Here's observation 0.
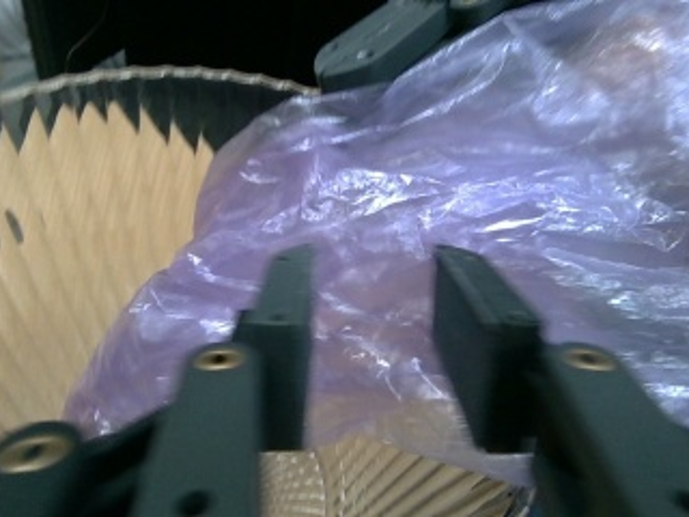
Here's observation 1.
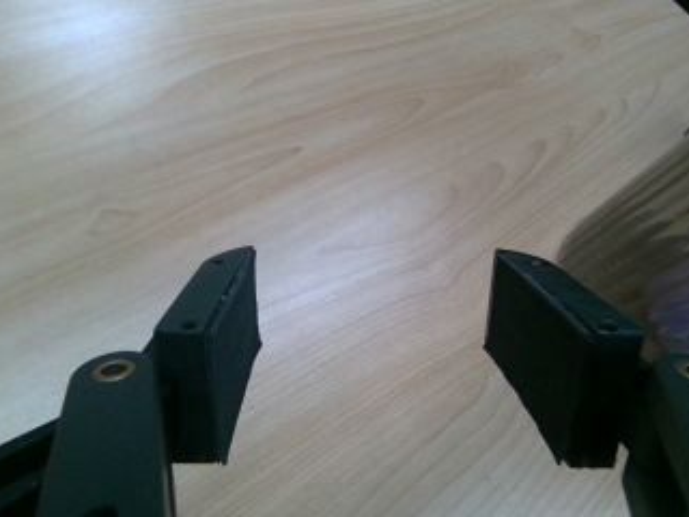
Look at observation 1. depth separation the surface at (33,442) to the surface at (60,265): 125 millimeters
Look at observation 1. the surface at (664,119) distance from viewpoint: 385 millimeters
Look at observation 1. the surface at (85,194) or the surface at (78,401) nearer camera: the surface at (78,401)
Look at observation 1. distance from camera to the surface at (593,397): 72 millimeters
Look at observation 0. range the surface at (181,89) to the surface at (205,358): 168 millimeters
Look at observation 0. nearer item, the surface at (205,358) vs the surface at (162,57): the surface at (205,358)
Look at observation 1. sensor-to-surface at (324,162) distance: 254 millimeters
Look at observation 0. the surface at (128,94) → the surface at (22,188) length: 56 millimeters
